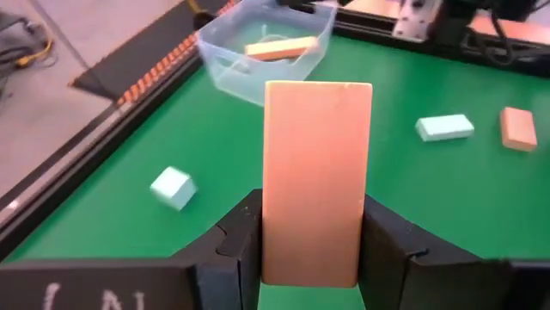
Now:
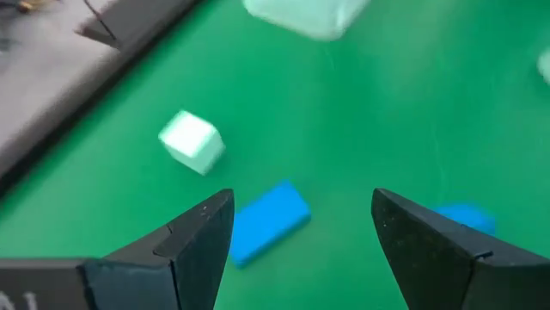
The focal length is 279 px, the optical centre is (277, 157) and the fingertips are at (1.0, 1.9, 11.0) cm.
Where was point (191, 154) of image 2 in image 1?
[171, 196]
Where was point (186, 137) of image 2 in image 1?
[169, 185]
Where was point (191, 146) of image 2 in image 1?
[171, 191]
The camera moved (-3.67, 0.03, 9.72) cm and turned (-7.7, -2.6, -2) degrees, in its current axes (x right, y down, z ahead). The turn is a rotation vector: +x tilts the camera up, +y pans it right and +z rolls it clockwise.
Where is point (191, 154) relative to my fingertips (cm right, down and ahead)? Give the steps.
In image 1: (171, 196)
Lens distortion: small
Without the rotation = (171, 196) rotated by (7.7, 2.6, 2) degrees = (185, 155)
Disparity in x = 185 - 191 = -6 px, too small to triangulate
Depth by eye ≈ 19.6 cm
Right of the camera = (x - centre x) × depth / focal length = (191 - 277) × 19.6 / 279 = -6.0 cm
Down from the camera = (y - centre y) × depth / focal length = (154 - 157) × 19.6 / 279 = -0.2 cm
From the fingertips = (right, down, depth) - fingertips = (-6.0, -0.2, 19.6) - (1.0, 1.9, 11.0) = (-7.0, -2.1, 8.6) cm
Is that point where the fingertips would close? no
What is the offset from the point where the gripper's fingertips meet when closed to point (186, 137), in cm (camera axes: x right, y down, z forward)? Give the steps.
In image 1: (169, 185)
Lens distortion: small
Without the rotation = (169, 185) rotated by (7.7, 2.6, 2) degrees = (183, 144)
Disparity in y = 144 - 137 = 7 px, too small to triangulate
Depth by eye ≈ 20.0 cm
Right of the camera = (x - centre x) × depth / focal length = (186 - 277) × 20.0 / 279 = -6.5 cm
Down from the camera = (y - centre y) × depth / focal length = (137 - 157) × 20.0 / 279 = -1.4 cm
From the fingertips = (right, down, depth) - fingertips = (-6.5, -1.4, 20.0) - (1.0, 1.9, 11.0) = (-7.5, -3.3, 9.0) cm
Is that point where the fingertips would close? no
